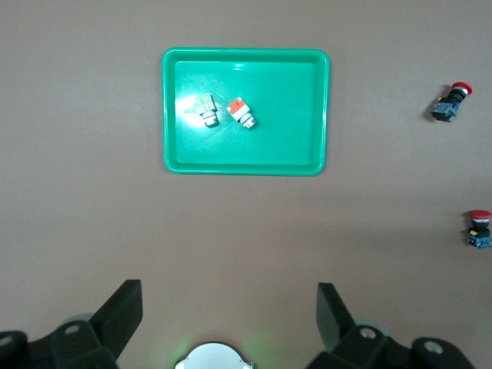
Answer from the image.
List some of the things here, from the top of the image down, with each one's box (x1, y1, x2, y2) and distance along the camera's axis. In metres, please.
1. green plastic tray: [162, 48, 330, 176], 0.622 m
2. white orange connector: [194, 94, 218, 128], 0.610 m
3. white orange connector: [227, 98, 257, 129], 0.601 m

